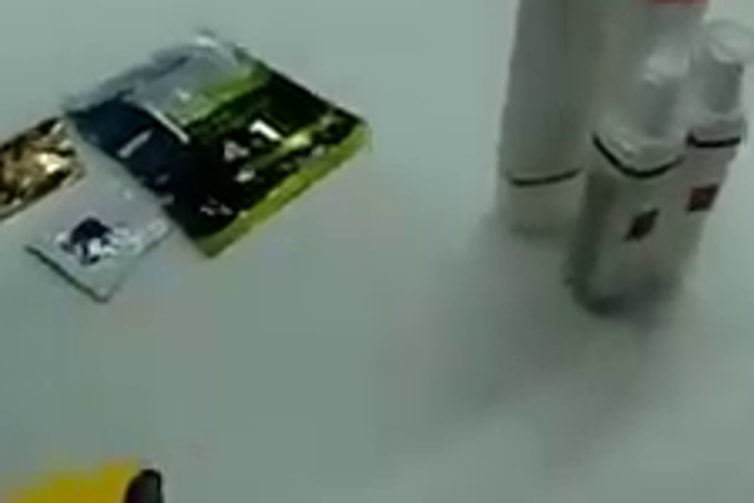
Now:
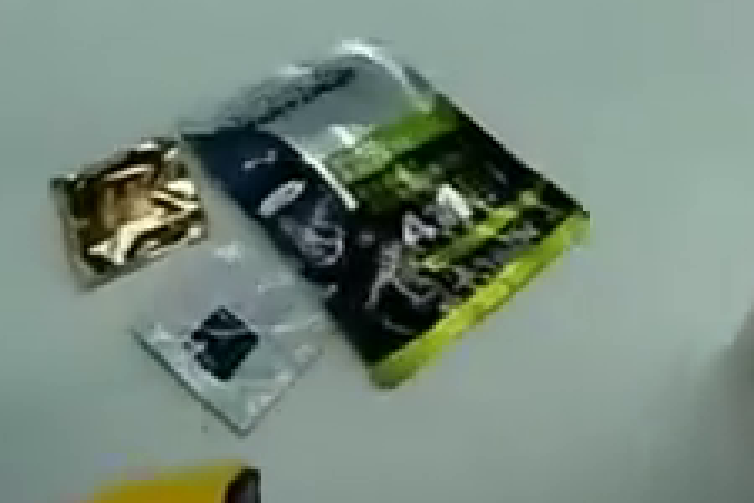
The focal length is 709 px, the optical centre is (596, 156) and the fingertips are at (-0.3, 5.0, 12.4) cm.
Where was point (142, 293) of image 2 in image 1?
[35, 220]
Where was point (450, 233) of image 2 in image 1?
[261, 150]
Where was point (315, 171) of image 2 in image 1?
[160, 122]
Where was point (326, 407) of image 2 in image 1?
[169, 275]
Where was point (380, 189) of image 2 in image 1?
[208, 128]
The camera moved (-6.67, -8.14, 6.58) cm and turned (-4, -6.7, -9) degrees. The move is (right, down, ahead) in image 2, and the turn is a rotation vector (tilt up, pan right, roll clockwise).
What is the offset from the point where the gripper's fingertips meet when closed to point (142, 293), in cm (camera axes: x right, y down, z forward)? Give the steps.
Match in image 1: (35, 220)
Lens distortion: too large to triangulate
Estimated depth ≈ 22.6 cm
Right of the camera ≈ -17.3 cm
Down from the camera ≈ 5.2 cm
Offset = (right, down, depth) - fingertips = (-17.3, 5.2, 22.6) - (-0.3, 5.0, 12.4) = (-17.0, 0.2, 10.2) cm
Would closing now pinch that exact spot? no
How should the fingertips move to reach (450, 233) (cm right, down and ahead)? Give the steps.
Match in image 1: (261, 150)
Lens distortion: large, but it mostly cancels out here
With the camera's turn undone = (261, 150) rotated by (4, 6.7, 9) degrees = (364, 58)
Parallax in y = 58 - 233 = -175 px
Pixels from centre = 58 - 156 = -98 px
Depth = (focal length · move down - pixels from centre · move ahead) / parallax = (709 · (-8.14) - (-98) · 6.58) / (-175) = (-5771.26 - (-644.84)) / (-175) = -5126.42 / (-175) = 29.3 cm
Right of the camera = (x - centre x) · depth / focal length = (450 - 596) · 29.3 / 709 = -6.0 cm
Down from the camera = (y - centre y) · depth / focal length = (233 - 156) · 29.3 / 709 = 3.2 cm
Offset = (right, down, depth) - fingertips = (-6.0, 3.2, 29.3) - (-0.3, 5.0, 12.4) = (-5.7, -1.8, 16.9) cm
Would closing now pinch that exact spot? no
